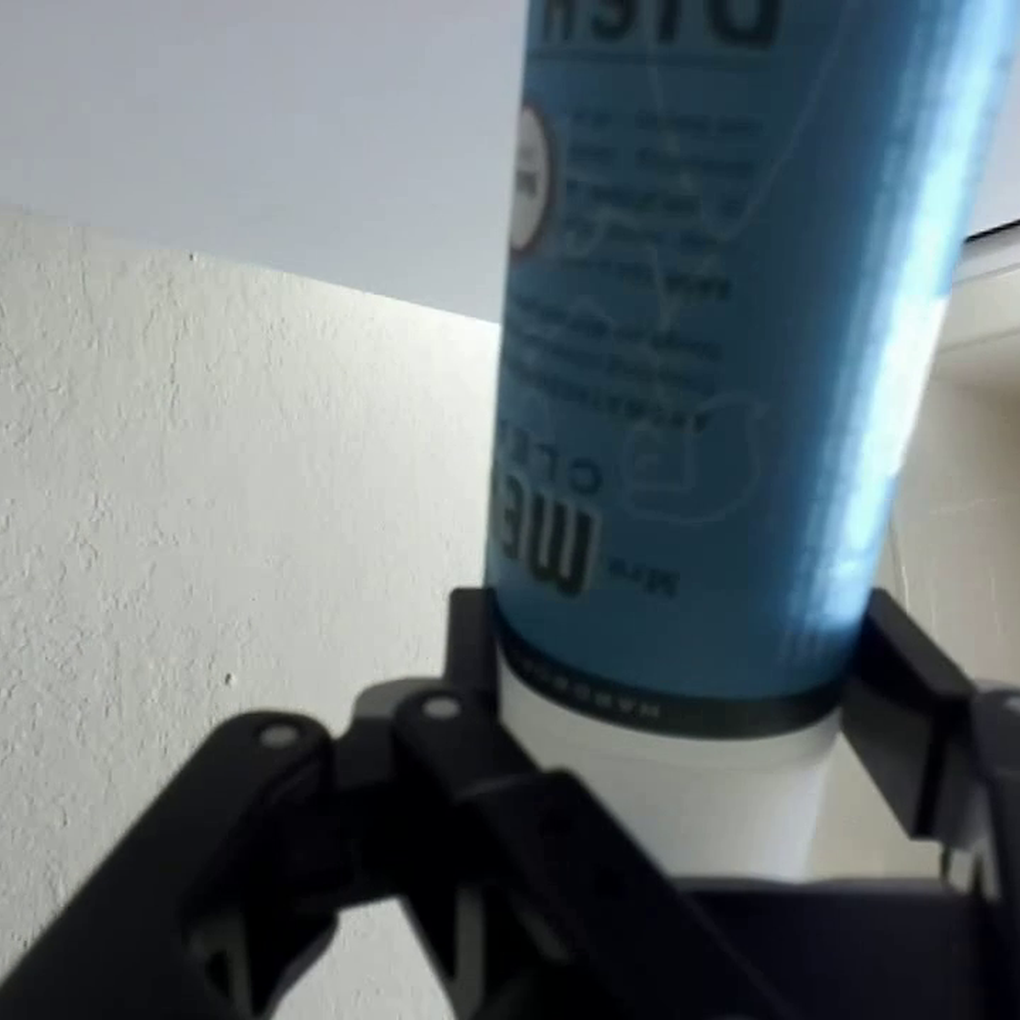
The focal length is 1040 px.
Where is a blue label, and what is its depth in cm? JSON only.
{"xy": [752, 132], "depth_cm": 10.9}
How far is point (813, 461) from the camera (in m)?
0.123
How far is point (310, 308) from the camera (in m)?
0.567
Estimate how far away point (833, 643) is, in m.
0.136
